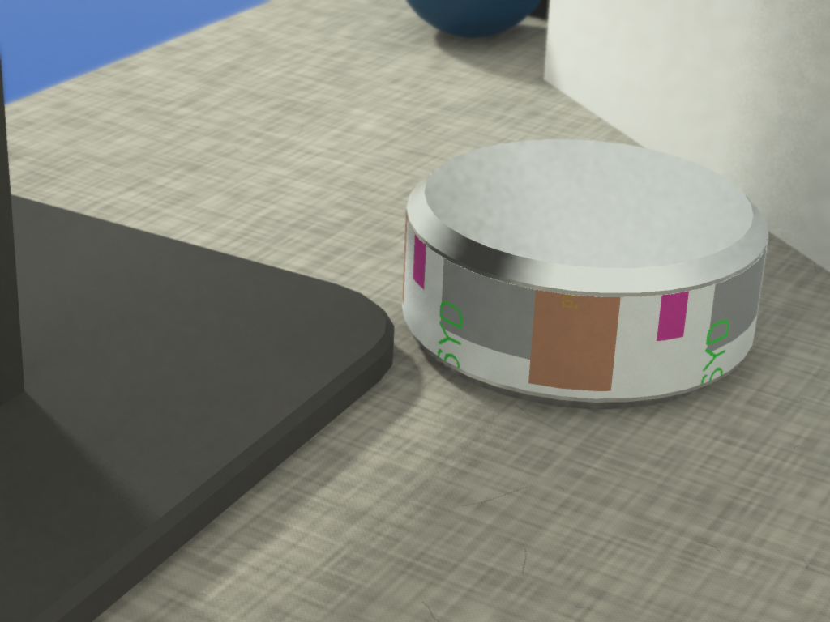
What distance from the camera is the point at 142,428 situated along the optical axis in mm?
356

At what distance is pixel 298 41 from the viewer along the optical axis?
0.618m

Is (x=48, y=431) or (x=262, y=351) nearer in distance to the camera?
(x=48, y=431)

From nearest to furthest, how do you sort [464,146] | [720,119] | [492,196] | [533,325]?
[533,325] < [492,196] < [720,119] < [464,146]

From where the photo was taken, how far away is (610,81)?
55.1 cm

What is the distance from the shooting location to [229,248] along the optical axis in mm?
460

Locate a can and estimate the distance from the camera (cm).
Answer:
(583,272), 37.4 cm

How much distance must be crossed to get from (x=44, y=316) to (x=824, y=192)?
20.4 cm

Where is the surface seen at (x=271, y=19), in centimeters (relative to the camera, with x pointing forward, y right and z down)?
(64.0, -5.3, -10.8)

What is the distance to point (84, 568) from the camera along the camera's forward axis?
0.312 meters

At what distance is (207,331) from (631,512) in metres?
0.107

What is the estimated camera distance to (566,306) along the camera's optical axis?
37.5 centimetres

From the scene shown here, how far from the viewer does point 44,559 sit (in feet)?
1.029

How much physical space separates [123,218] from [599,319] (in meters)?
0.157

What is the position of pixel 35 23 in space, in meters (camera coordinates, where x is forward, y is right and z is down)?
(3.459, -0.755, -0.573)

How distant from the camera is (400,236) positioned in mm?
471

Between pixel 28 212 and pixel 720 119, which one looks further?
pixel 720 119

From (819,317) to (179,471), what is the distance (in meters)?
0.178
